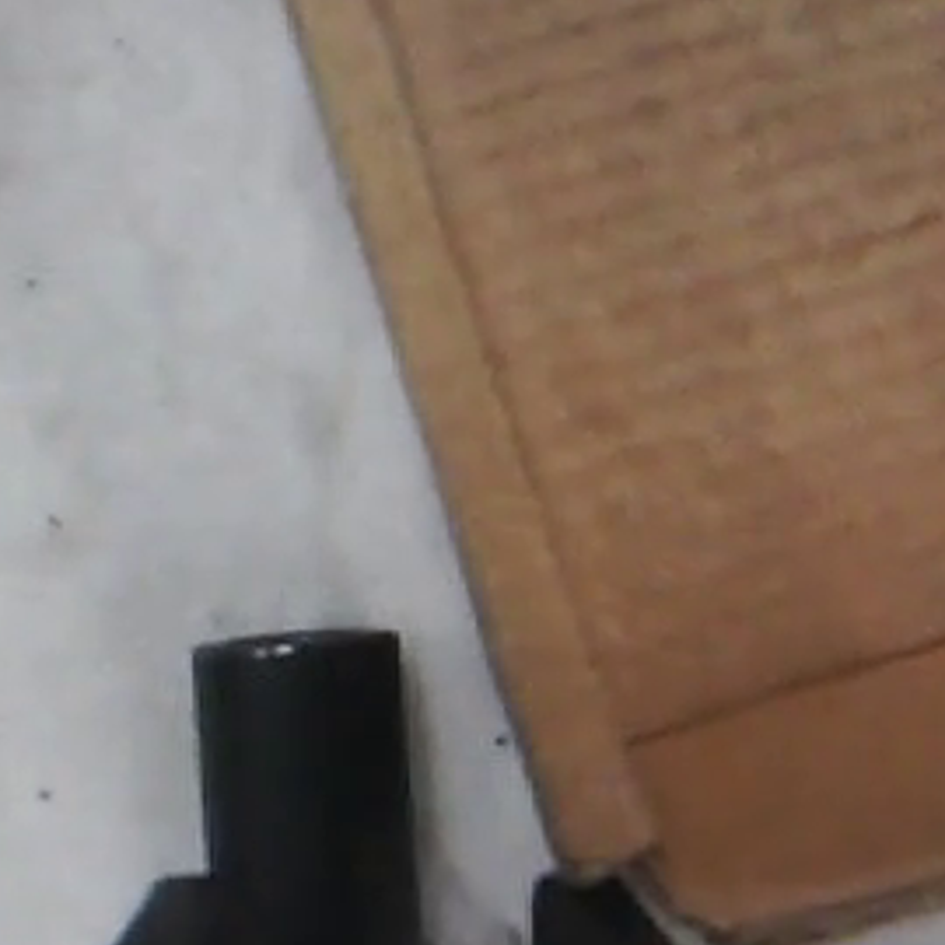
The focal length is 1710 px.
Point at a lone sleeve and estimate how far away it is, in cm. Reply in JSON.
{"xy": [313, 848], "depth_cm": 13.5}
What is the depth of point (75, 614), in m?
0.15
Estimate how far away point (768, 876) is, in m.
0.12
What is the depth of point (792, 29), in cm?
15.4
